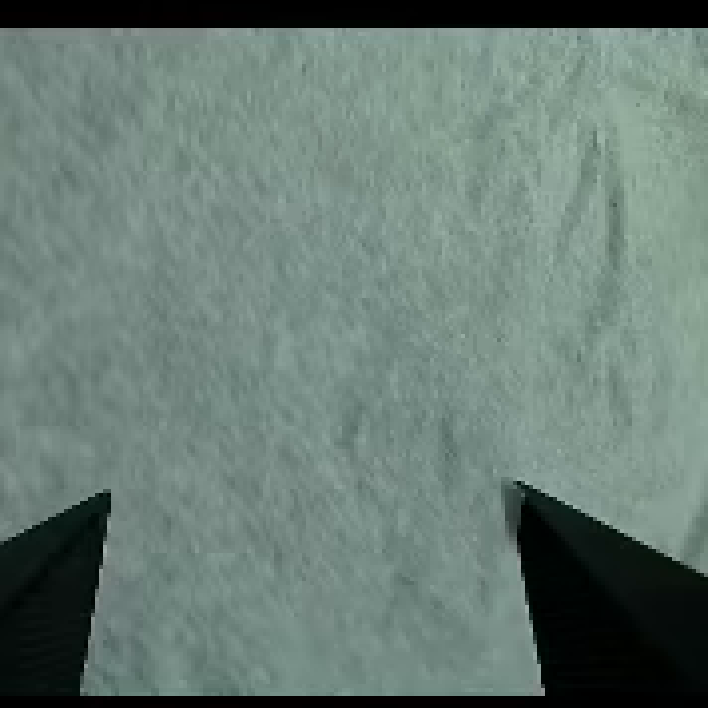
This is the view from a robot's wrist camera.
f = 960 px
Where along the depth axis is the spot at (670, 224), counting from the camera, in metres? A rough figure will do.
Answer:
0.51
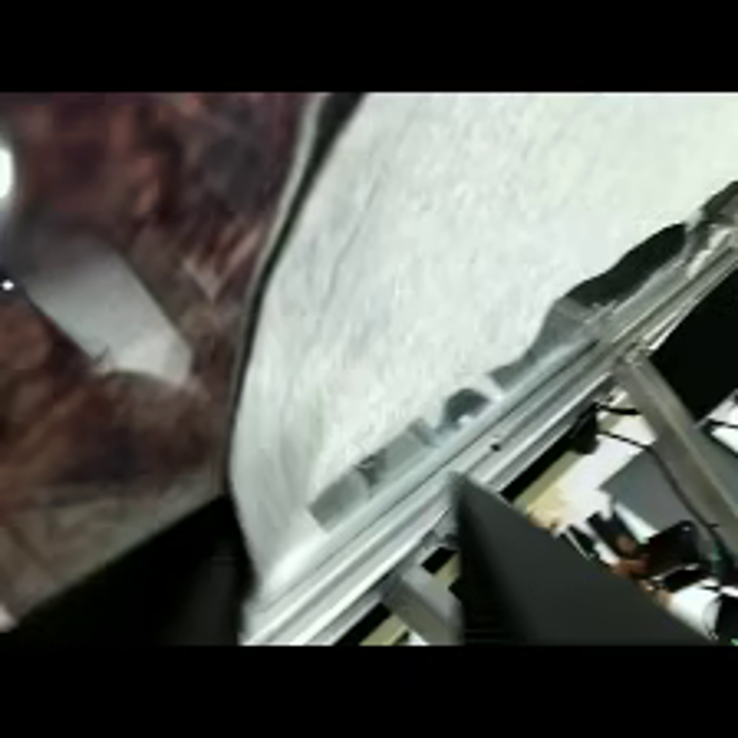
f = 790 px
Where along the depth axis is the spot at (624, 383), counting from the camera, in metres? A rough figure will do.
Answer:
0.54
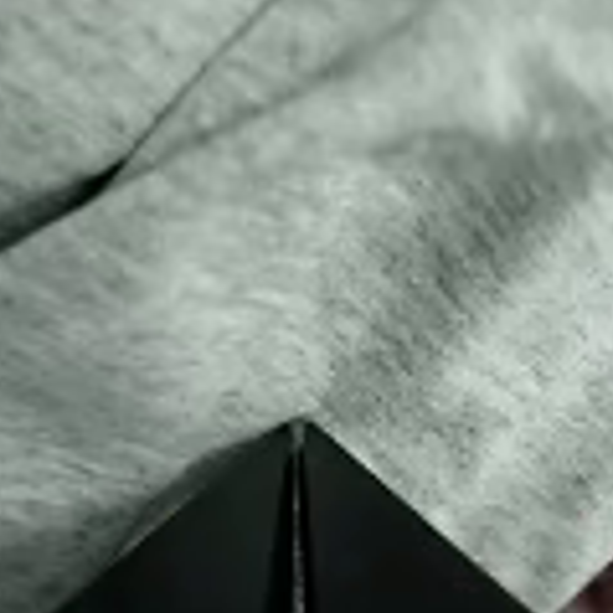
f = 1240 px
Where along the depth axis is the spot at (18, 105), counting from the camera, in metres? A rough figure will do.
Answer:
0.11
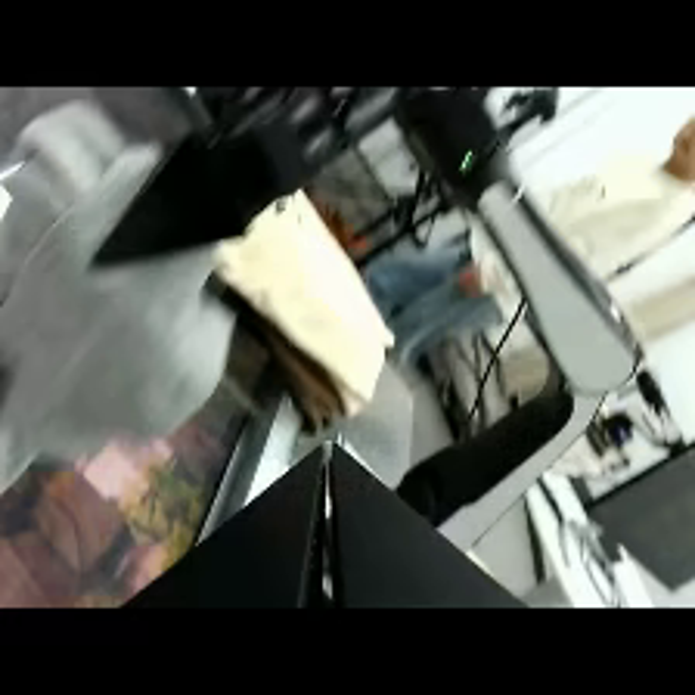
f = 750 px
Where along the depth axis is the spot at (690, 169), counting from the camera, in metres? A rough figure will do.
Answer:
1.94
